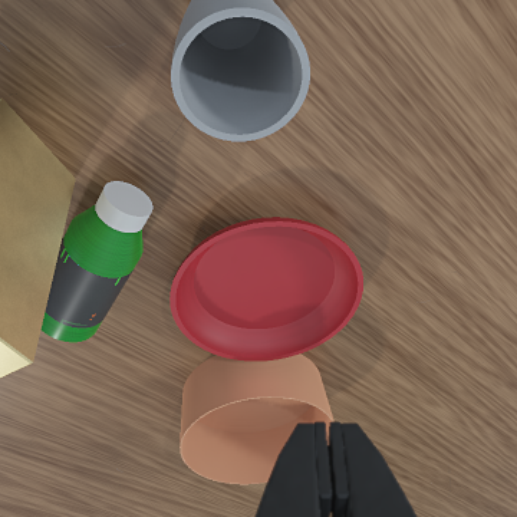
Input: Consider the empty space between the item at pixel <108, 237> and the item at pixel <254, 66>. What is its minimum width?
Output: 3.4 in
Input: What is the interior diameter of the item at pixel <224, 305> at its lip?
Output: 5.0 in
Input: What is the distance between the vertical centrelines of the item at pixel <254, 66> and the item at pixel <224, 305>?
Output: 7.3 in
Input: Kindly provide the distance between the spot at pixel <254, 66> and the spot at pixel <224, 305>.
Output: 7.5 in
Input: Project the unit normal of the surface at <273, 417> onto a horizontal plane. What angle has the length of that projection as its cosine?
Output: 90 degrees
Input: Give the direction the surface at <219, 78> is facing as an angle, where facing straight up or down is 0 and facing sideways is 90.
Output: 82 degrees
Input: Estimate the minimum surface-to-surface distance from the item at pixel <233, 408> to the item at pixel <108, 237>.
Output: 4.0 in
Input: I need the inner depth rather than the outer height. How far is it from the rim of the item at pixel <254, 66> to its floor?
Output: 3.0 in
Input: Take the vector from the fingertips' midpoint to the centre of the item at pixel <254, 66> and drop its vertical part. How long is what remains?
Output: 0.2 in
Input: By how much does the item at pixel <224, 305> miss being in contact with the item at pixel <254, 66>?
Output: 3.7 in
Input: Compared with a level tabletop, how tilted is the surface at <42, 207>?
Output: 90 degrees
